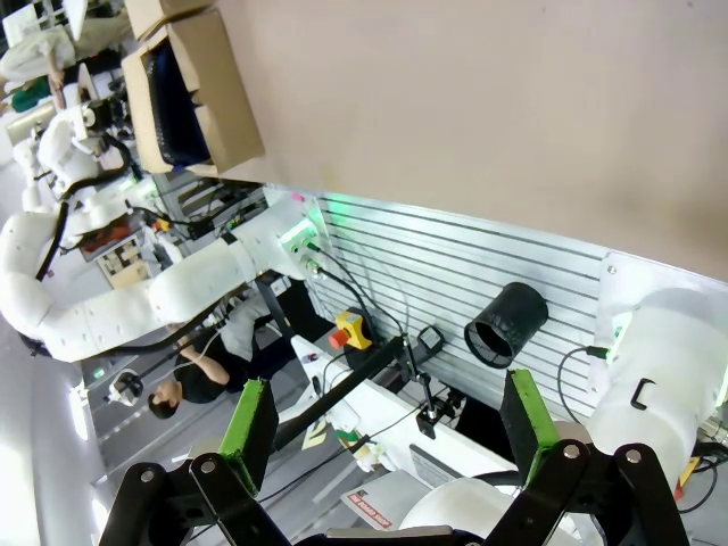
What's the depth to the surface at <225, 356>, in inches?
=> 106.4 inches
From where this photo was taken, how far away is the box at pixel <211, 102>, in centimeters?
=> 50.2 centimeters
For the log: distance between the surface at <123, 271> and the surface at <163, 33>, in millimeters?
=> 2768 millimeters
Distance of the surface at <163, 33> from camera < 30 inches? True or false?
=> true
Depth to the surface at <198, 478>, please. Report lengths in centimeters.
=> 8.9 centimeters
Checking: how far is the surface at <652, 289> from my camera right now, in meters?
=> 0.388 meters
